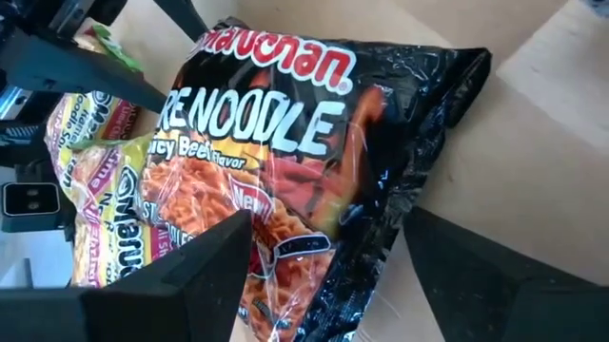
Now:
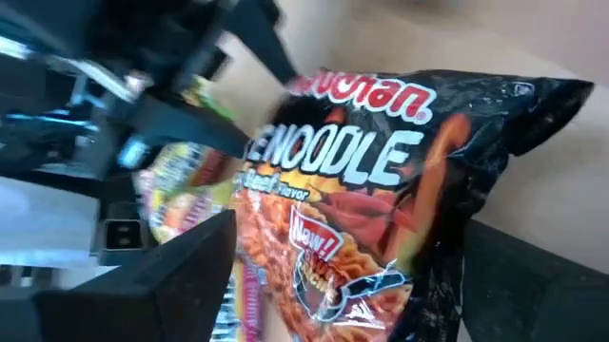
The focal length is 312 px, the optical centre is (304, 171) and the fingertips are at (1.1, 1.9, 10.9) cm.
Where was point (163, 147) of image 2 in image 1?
[60, 98]
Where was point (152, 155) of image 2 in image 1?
[41, 105]
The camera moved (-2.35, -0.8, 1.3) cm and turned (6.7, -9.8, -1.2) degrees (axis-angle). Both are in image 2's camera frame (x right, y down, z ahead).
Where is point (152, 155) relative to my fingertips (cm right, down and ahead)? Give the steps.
Same point in image 1: (41, 105)
Lens distortion: small, but the point shifts too little to triangulate reliably
Estimated depth ≈ 21.9 cm
Right of the camera = (x - centre x) · depth / focal length = (152 - 304) · 21.9 / 312 = -10.7 cm
Down from the camera = (y - centre y) · depth / focal length = (155 - 171) · 21.9 / 312 = -1.1 cm
Offset = (right, down, depth) - fingertips = (-10.7, -1.1, 21.9) - (1.1, 1.9, 10.9) = (-11.8, -3.0, 11.0) cm
Between the fingers? no
